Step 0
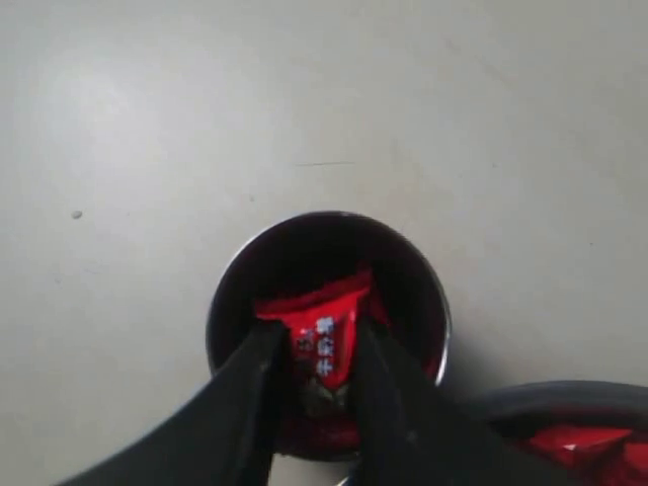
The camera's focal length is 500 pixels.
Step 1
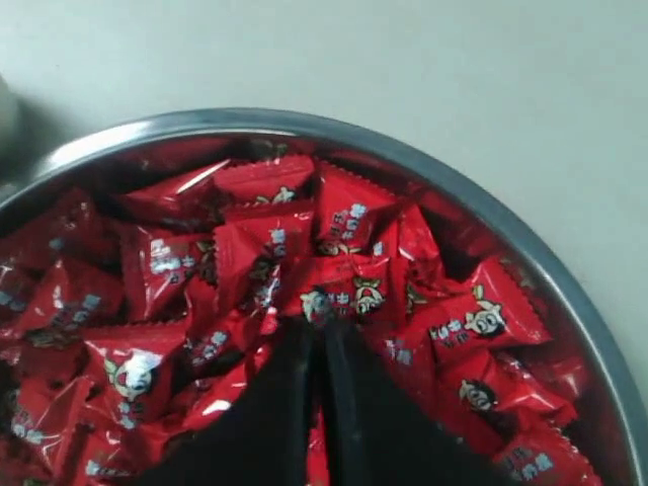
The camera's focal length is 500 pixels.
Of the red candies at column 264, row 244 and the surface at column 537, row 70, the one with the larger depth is the surface at column 537, row 70.
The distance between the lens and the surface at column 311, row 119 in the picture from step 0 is 23.8 cm.
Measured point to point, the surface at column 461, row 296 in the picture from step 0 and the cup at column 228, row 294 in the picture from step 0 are 10.9 cm apart.
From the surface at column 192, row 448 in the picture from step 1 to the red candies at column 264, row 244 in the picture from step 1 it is 9.2 cm.
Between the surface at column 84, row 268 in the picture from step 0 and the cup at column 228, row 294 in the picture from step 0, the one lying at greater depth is the surface at column 84, row 268 in the picture from step 0.
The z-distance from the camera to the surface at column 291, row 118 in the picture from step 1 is 15.4 cm.
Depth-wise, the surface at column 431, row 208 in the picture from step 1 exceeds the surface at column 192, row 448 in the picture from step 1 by 9.6 cm.
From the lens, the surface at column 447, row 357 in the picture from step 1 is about 16.4 cm away.
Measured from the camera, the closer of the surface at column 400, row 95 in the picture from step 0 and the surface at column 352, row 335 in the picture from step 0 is the surface at column 352, row 335 in the picture from step 0.
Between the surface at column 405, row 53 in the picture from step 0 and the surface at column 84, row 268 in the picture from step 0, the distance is 18.0 cm.
